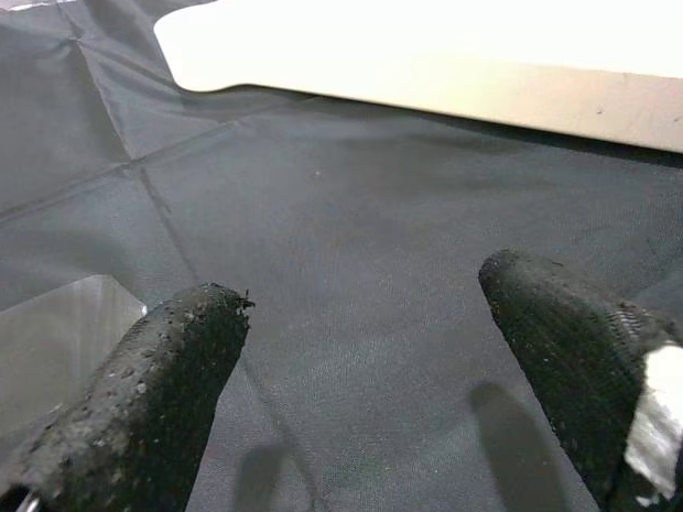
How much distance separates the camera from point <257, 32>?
~275 millimeters

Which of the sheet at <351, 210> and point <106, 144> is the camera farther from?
point <106, 144>

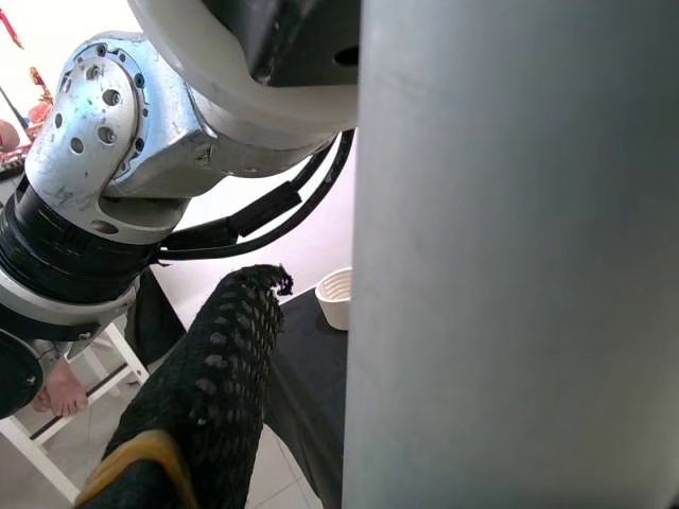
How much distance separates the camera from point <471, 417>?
~61 millimeters

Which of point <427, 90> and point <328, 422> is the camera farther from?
point <328, 422>

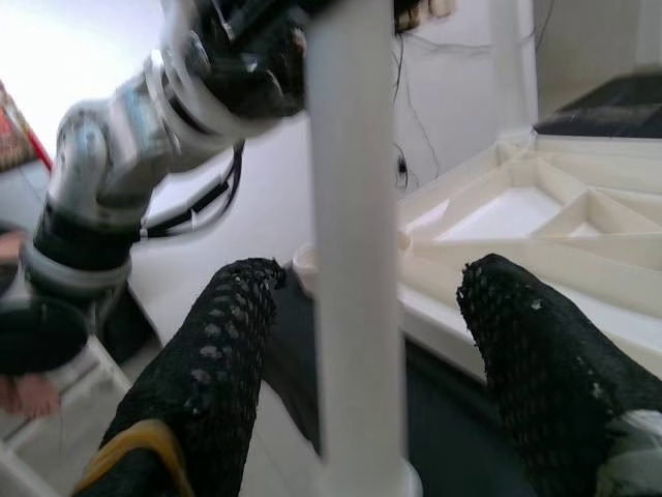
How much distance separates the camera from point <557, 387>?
~64 millimeters

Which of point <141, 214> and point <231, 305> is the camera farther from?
point <141, 214>

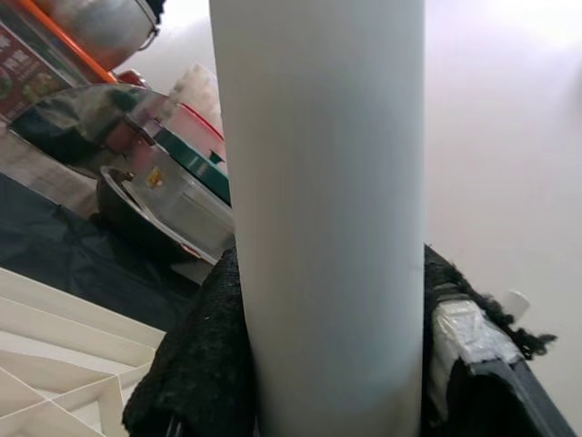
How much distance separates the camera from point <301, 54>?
~56 millimeters

